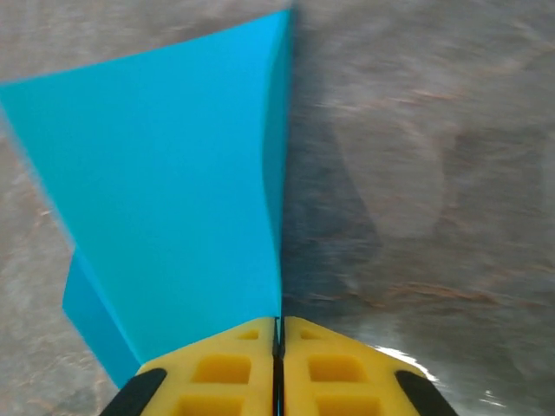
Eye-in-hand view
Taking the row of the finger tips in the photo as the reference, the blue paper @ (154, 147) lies above it.
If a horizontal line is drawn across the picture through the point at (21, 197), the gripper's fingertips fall below it.
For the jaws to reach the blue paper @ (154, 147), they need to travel 0.05 m left, 0.04 m up and 0.05 m forward.
